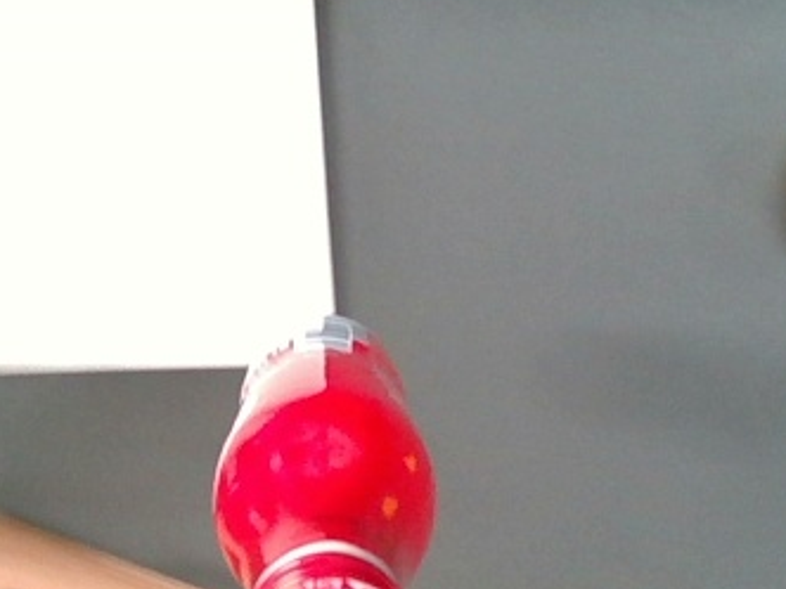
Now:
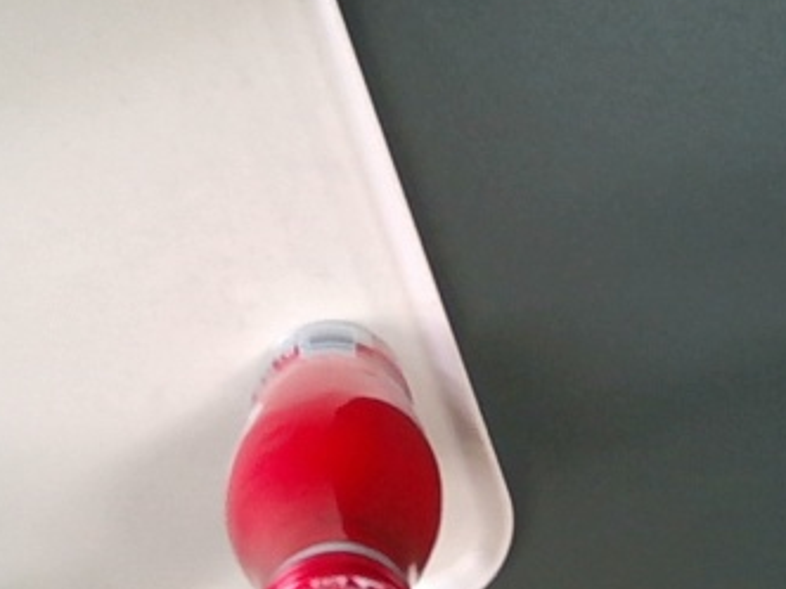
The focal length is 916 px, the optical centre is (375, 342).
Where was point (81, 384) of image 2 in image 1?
[113, 174]
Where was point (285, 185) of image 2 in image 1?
[257, 97]
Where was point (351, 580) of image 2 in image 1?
moved
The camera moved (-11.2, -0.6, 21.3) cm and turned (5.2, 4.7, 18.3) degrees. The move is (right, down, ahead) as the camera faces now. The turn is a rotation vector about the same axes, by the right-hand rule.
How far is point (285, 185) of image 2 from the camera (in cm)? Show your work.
Same point in image 1: (257, 97)
Lens distortion: small
Corrected for the turn = (257, 97) rotated by (-5.2, -4.7, -18.3) degrees = (125, 240)
Disparity in x = 125 - 285 = -160 px
Pixels from centre = 125 - 375 = -250 px
Depth = (focal length * move right - pixels from centre * move ahead) / disparity = (916 * (-11.2) - (-250) * 21.3) / (-160) = (-10259.2 - (-5325)) / (-160) = -4934.2 / (-160) = 30.8 cm
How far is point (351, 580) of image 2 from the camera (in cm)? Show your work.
Same point in image 1: it moved, so can't triangulate
Depth ≈ 14.9 cm
